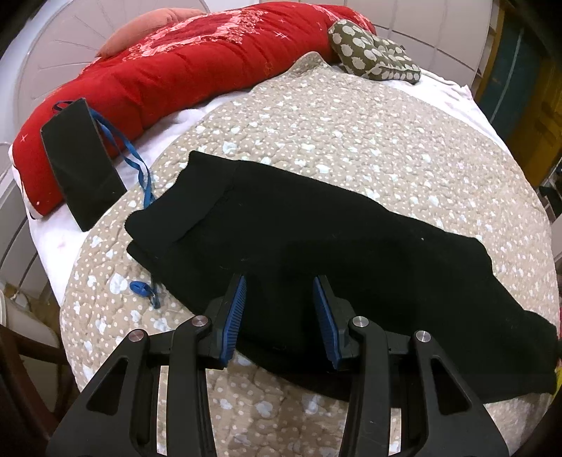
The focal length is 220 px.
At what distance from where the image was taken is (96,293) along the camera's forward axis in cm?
12.8

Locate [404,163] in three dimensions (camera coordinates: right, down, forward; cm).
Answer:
(17.0, -9.0, 24.5)

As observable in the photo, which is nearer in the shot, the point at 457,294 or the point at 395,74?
the point at 457,294

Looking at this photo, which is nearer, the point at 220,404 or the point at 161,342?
the point at 161,342

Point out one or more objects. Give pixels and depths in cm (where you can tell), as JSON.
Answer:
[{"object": "red duvet", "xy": [183, 70], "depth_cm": 23.7}, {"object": "beige dotted quilt", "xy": [351, 141], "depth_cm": 26.4}, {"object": "black phone", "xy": [81, 162]}, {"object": "blue lanyard", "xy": [141, 176], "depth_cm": 20.8}, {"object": "olive patterned pillow", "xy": [372, 53]}]

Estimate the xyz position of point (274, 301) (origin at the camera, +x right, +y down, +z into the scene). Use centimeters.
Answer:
(-0.2, 4.5, 13.4)

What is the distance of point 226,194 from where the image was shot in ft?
0.579

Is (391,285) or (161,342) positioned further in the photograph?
(391,285)

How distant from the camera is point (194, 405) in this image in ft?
0.133

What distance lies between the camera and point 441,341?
115mm

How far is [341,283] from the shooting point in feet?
0.456

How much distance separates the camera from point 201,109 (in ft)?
0.982

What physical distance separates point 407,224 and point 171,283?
0.193 metres

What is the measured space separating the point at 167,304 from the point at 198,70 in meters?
0.331

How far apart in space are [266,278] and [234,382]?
76mm

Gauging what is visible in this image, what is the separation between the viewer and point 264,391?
0.373ft

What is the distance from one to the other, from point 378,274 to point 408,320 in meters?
0.042

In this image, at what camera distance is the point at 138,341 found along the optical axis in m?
0.060
